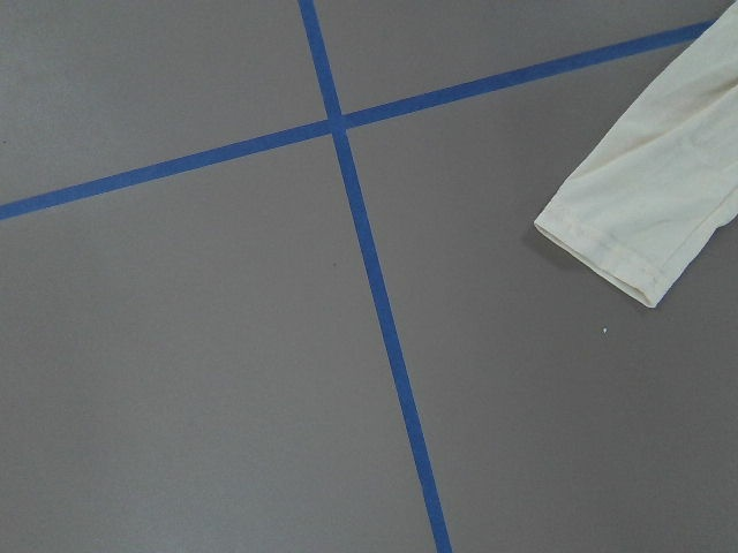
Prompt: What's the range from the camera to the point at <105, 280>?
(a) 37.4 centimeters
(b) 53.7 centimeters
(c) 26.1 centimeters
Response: (a) 37.4 centimeters

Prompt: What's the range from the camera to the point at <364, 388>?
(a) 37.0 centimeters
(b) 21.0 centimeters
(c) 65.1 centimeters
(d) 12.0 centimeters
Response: (a) 37.0 centimeters

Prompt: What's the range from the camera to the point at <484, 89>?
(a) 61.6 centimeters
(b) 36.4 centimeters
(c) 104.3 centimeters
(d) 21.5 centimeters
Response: (b) 36.4 centimeters

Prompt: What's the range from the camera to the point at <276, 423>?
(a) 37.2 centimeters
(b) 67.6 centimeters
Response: (a) 37.2 centimeters

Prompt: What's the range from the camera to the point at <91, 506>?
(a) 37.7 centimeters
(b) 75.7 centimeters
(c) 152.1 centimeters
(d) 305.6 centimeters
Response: (a) 37.7 centimeters

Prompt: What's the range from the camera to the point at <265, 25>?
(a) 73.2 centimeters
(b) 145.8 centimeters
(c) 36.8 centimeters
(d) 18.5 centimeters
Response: (c) 36.8 centimeters

